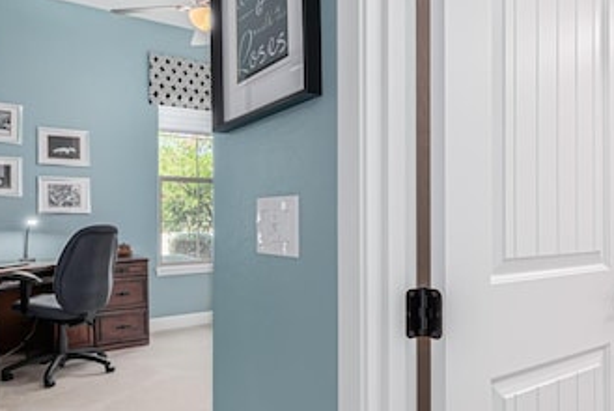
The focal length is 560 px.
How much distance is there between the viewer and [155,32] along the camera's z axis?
5.27 m

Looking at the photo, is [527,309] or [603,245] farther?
[603,245]

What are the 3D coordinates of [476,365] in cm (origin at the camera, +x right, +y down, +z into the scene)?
(31, 29, 97)

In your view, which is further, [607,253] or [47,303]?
[47,303]

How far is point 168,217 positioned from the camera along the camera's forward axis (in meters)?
5.41

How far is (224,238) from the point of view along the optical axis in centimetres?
147

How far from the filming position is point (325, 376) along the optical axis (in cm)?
103

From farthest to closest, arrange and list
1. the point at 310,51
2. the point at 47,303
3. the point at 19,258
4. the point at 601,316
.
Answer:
1. the point at 19,258
2. the point at 47,303
3. the point at 601,316
4. the point at 310,51

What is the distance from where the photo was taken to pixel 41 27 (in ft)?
15.7

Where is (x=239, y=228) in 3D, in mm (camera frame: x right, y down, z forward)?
(-158, 58, 1386)

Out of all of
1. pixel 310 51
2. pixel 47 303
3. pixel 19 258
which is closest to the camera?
pixel 310 51

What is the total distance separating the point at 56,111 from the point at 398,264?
15.0 feet

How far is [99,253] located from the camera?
386 centimetres

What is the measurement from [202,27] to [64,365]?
8.53ft

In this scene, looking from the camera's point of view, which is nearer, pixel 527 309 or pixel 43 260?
pixel 527 309

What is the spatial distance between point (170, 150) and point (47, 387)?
242 centimetres

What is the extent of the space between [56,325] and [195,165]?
199 centimetres

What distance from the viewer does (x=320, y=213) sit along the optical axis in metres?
1.04

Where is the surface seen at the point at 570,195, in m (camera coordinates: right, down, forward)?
(0.58, -0.02, 1.16)

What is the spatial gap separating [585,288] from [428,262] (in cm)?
49

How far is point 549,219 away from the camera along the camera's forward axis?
43.7 inches

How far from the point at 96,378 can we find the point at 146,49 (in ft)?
9.52

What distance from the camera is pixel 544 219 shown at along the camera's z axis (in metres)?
1.10
